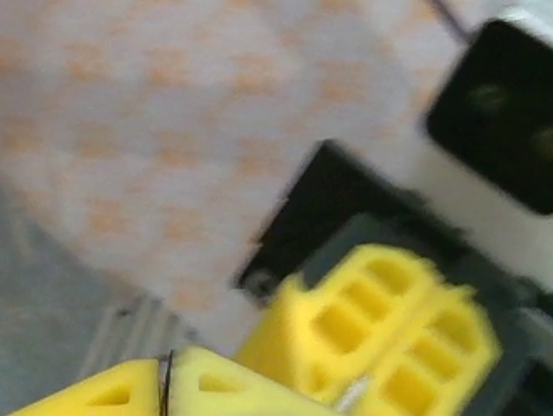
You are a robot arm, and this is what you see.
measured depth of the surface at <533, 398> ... 8 in
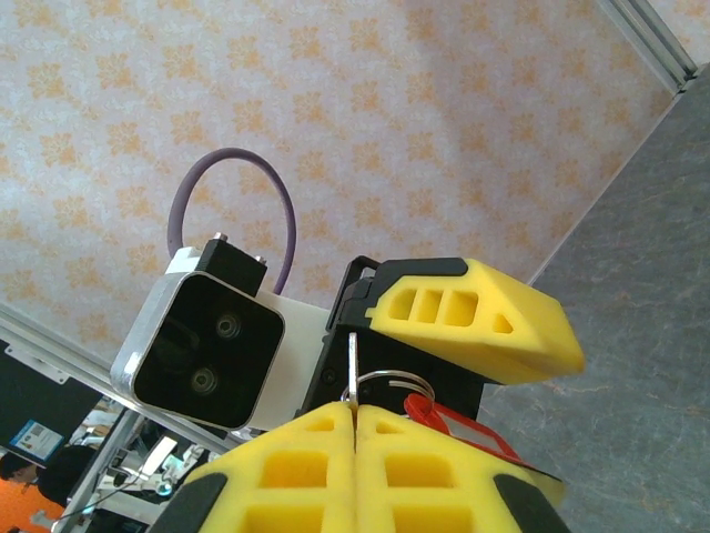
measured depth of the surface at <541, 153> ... 31 in
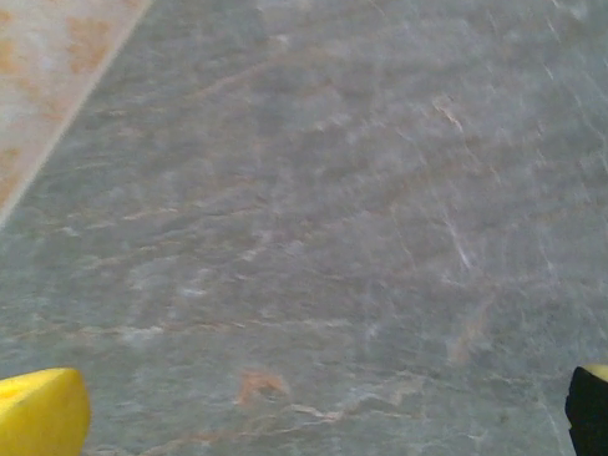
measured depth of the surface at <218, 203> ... 9 in
